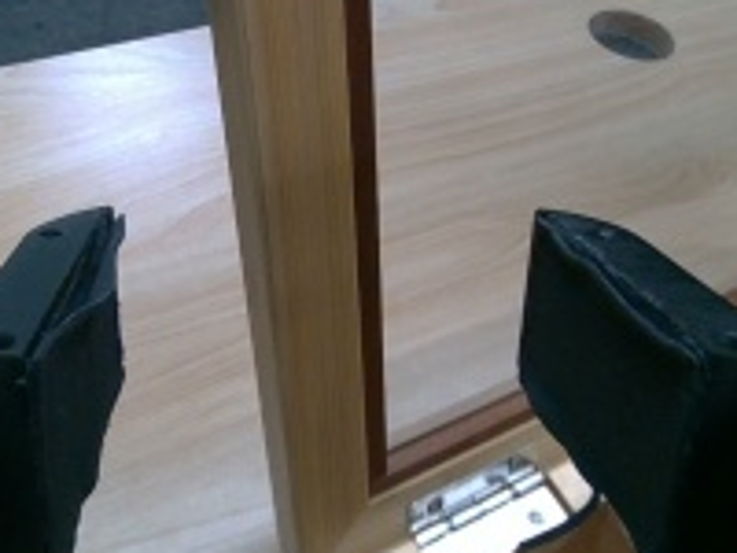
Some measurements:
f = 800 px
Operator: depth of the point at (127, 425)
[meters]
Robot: Approx. 0.274 meters.
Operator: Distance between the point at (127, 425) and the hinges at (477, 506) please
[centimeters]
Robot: Approx. 13.2 centimeters.
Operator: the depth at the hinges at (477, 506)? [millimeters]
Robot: Approx. 200 millimeters.
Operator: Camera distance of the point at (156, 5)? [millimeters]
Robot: Approx. 1534 millimeters.
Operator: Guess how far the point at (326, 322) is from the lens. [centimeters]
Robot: Approx. 15.1 centimeters.
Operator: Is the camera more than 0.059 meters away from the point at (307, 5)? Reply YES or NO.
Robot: YES.
